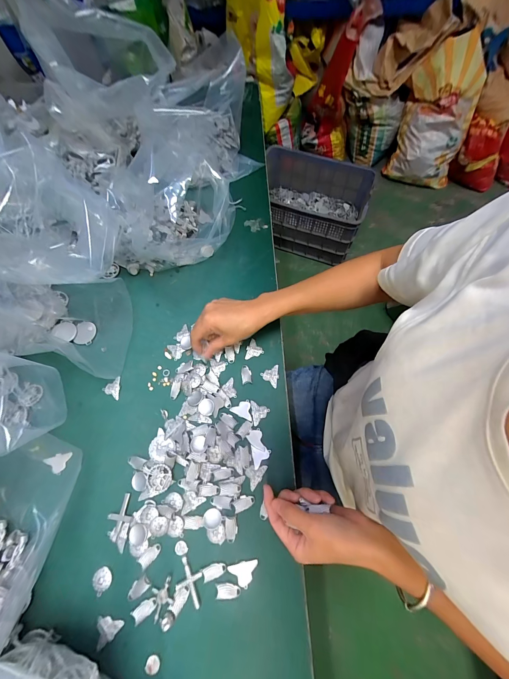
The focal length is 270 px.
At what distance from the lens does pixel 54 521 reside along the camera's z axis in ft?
1.176

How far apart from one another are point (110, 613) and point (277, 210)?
1292mm

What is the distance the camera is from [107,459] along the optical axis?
15.31 inches

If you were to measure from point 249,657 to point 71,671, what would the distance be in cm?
18.0

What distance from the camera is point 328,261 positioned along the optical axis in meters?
1.358

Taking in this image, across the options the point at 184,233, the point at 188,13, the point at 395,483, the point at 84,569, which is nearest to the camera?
the point at 395,483

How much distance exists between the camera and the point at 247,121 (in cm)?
66.5

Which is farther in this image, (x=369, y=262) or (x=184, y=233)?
(x=184, y=233)

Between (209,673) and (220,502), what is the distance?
165 mm

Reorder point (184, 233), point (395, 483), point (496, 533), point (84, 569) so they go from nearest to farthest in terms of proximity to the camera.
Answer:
point (496, 533)
point (395, 483)
point (84, 569)
point (184, 233)

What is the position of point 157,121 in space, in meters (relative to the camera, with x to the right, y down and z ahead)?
(-0.168, -0.378, 0.469)

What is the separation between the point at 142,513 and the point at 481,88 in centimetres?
202.1

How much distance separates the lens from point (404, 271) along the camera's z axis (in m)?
0.297

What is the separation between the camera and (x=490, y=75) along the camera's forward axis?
117.2cm

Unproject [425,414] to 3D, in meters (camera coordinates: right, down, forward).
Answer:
(0.132, 0.058, 0.209)

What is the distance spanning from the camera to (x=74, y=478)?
381 mm

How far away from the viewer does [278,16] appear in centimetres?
116.6

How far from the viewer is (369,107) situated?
4.556ft

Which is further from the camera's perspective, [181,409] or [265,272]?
[265,272]

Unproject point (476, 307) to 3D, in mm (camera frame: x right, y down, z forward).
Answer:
(163, -23, 198)

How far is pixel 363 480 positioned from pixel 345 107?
186.6cm

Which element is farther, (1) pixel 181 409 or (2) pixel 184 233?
(2) pixel 184 233

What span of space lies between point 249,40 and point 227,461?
1778 mm
